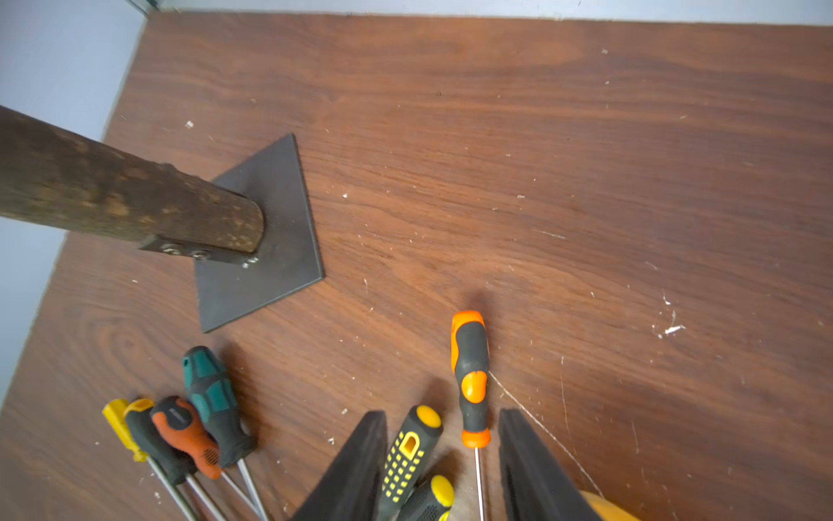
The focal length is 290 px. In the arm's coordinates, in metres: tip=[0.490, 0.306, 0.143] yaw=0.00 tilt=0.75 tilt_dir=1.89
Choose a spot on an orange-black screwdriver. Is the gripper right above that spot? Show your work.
Orange-black screwdriver: at (471, 374)
Spot straight below the gripper: (481, 385)
Error right in the picture ≈ -0.006 m
Error up in the picture ≈ 0.006 m
Picture right, in the arm's axes = (cos(yaw), sin(yaw)) = (cos(0.00), sin(0.00)) = (1.000, 0.000)
Picture up, in the arm's axes = (-sin(yaw), cos(yaw)) = (0.000, 1.000)
Move = error right × picture right + error up × picture up = -0.006 × (1.000, 0.000) + 0.006 × (0.000, 1.000) = (-0.006, 0.006) m
New position = tip + move = (0.490, 0.306) + (-0.006, 0.006) = (0.484, 0.312) m
Distance to move = √((-0.006)² + 0.006²) = 0.008 m
Lined up (within 0.02 m)? 0.008 < 0.02, so yes
